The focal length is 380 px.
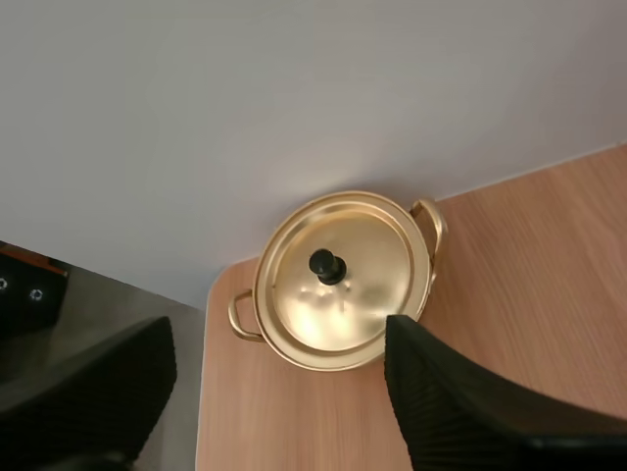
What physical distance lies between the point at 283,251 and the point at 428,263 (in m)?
0.14

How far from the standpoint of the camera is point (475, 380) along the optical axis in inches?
2.86

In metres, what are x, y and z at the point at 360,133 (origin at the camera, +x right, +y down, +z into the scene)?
(0.033, -0.084, 0.319)

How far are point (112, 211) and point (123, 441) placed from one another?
0.34 metres

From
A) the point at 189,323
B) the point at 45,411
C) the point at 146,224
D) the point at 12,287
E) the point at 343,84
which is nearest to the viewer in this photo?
the point at 45,411

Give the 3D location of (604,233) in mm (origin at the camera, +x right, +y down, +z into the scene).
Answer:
(248, -1, 329)

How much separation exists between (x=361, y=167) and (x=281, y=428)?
271 millimetres

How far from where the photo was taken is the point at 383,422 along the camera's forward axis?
34.3 cm

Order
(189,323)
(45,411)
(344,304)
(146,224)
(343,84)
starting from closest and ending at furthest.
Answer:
(45,411), (343,84), (344,304), (146,224), (189,323)

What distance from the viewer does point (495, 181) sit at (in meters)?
0.39

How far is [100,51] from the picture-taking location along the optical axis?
23.5 centimetres

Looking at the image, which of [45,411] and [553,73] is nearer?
[45,411]

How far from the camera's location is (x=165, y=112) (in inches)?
11.09

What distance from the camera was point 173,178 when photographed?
34.6cm

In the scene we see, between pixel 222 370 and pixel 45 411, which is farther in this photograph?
pixel 222 370

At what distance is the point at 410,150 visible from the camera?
1.126ft

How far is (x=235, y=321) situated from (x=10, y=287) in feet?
7.08

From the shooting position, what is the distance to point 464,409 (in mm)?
65

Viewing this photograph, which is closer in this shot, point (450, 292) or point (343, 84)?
point (343, 84)

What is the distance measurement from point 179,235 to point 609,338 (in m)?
0.42

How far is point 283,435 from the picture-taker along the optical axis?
379 millimetres

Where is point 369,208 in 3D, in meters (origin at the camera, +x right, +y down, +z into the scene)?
(0.046, -0.025, 0.360)

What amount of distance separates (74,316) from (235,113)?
2100 millimetres
